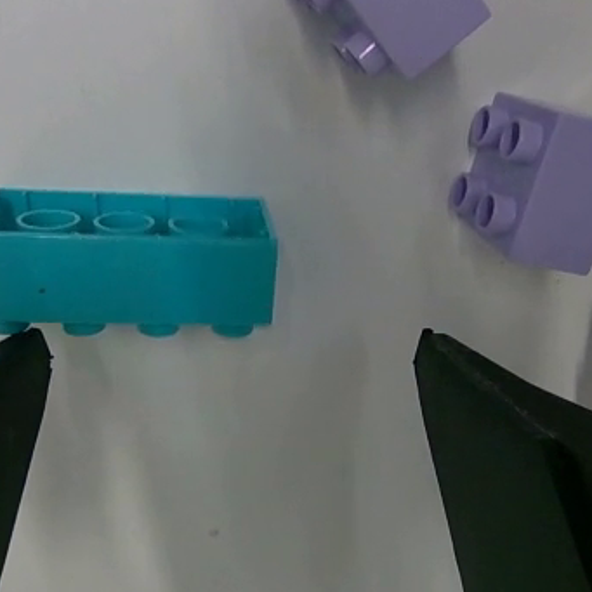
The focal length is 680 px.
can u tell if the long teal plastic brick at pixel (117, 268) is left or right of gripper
From what I can see, left.
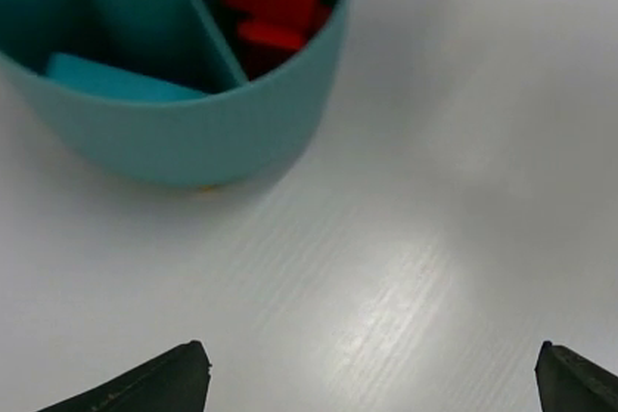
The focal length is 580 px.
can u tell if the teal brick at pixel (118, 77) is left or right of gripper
From what I can see, left.
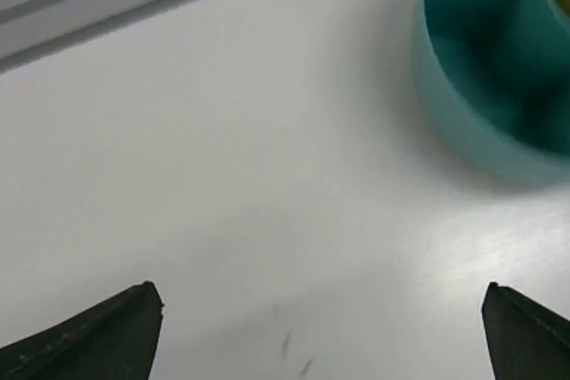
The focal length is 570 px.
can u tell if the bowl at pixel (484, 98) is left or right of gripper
From what I can see, right.
